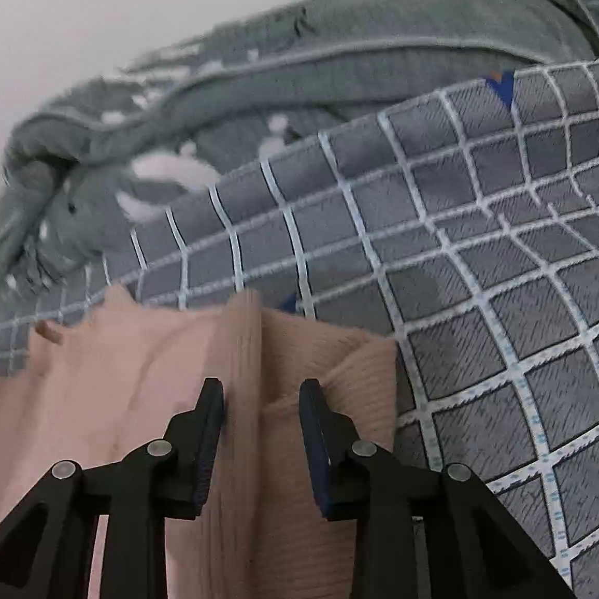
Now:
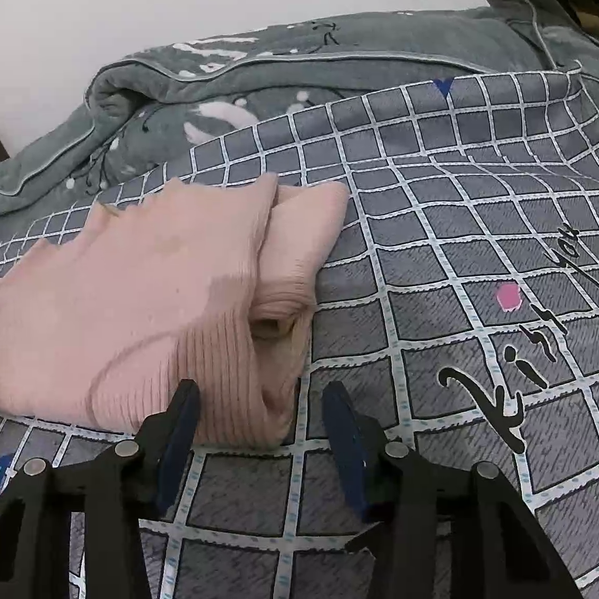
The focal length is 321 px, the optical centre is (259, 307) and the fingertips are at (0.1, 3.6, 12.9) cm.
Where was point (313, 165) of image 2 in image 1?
[313, 245]
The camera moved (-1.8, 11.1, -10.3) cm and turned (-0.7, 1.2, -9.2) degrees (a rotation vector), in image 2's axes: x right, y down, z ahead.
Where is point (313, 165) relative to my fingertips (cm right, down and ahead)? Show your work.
Match in image 1: (313, 245)
Lens distortion: too large to triangulate
Depth by eye: about 30.1 cm
Right of the camera: about 5.5 cm
Down from the camera: about -14.6 cm
From the fingertips = (right, down, depth) - fingertips = (5.5, -14.6, 30.1) - (0.1, 3.6, 12.9) = (5.4, -18.2, 17.2) cm
Would the fingertips close on that exact spot? no
